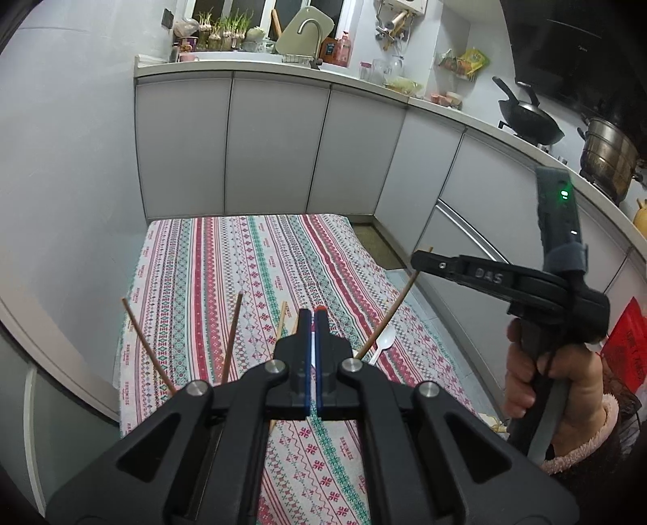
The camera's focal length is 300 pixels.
Depth reading at the surface at column 493, row 334, in cm?
Answer: Somewhere near 65.3 cm.
Estimate how far from the lens the surface at column 432, row 139 is. (in cm)
Answer: Estimated at 87.7 cm.
Tell me the distance from the camera to the surface at column 516, row 158. (in cm)
Answer: 53.9 cm from the camera.
Please tell me the depth of the surface at column 449, row 362 as seen from the camera. (in cm)
Answer: Roughly 41.5 cm from the viewpoint.
